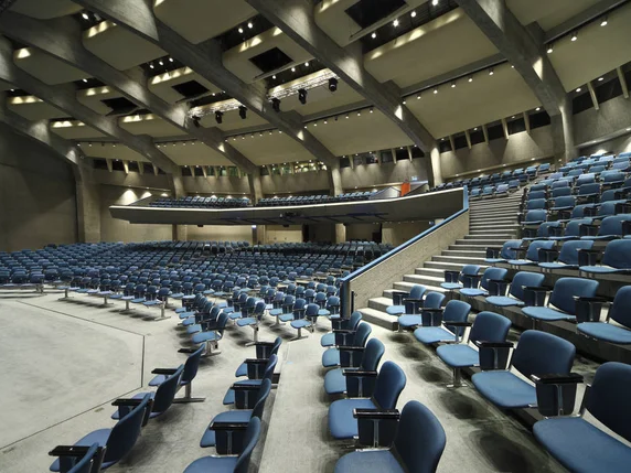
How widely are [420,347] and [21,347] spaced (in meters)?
7.48

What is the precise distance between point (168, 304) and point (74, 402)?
18.7 ft

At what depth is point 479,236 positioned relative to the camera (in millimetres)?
7896

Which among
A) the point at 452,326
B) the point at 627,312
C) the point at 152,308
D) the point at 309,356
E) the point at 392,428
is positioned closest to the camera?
the point at 392,428

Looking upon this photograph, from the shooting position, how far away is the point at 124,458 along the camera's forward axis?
9.51ft

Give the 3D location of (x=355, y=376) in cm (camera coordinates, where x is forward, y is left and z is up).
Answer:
(272, -37, -127)

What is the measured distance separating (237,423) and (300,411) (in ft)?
2.87

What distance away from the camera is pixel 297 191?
84.4 feet

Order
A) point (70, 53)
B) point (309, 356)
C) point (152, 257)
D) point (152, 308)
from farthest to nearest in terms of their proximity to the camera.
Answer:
point (152, 257) → point (70, 53) → point (152, 308) → point (309, 356)

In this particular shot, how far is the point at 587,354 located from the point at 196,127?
866 inches

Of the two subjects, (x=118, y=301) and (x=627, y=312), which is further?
(x=118, y=301)

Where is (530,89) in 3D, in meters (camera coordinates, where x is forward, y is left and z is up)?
(13.62, -9.79, 6.69)

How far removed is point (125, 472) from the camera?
270 cm

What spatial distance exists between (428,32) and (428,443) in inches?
551

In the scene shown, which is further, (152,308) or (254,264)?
(254,264)

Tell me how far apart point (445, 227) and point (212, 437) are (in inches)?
281

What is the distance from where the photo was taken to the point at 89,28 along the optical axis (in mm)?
13587

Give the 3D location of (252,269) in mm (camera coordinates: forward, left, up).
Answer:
(12865, 2707, -1416)

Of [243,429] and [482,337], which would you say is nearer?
[243,429]

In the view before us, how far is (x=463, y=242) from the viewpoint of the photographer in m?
7.82

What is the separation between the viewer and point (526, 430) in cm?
235

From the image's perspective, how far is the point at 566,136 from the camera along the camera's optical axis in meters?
13.1

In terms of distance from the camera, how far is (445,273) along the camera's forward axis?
18.9ft
